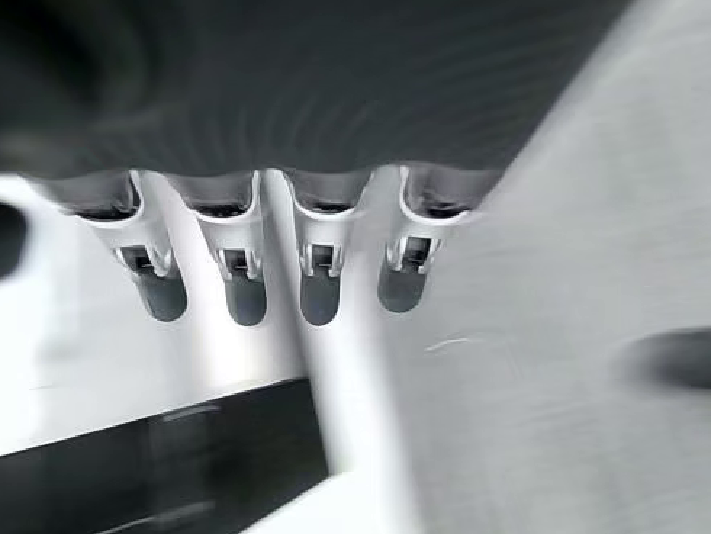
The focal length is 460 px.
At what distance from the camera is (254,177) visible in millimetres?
105

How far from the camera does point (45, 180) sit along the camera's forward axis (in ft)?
0.24

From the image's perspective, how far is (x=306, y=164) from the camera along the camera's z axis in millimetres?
74

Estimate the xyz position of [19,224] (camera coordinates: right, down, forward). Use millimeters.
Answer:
(-57, -7, 72)

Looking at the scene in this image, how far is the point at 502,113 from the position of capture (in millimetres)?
70

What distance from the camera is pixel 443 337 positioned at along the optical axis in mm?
587

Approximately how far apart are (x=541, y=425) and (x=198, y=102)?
59.5 cm

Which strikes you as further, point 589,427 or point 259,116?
point 589,427

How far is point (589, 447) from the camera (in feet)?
1.81

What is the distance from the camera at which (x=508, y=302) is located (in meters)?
0.58

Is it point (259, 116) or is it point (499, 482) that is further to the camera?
point (499, 482)

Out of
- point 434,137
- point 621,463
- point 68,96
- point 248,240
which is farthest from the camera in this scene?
point 621,463

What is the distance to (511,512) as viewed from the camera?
0.56m

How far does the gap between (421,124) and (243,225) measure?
0.224ft

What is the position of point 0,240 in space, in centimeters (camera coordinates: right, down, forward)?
(-5.6, -0.4, 6.7)

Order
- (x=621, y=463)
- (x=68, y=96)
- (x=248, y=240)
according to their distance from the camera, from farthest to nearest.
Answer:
1. (x=621, y=463)
2. (x=248, y=240)
3. (x=68, y=96)

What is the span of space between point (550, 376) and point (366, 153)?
56.1cm

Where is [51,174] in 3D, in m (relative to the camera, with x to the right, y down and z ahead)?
(-0.047, -0.014, 0.066)

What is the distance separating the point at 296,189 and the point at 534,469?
565mm

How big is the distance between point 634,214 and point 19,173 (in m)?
0.63

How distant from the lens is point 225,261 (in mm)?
139

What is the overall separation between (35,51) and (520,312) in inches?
23.00
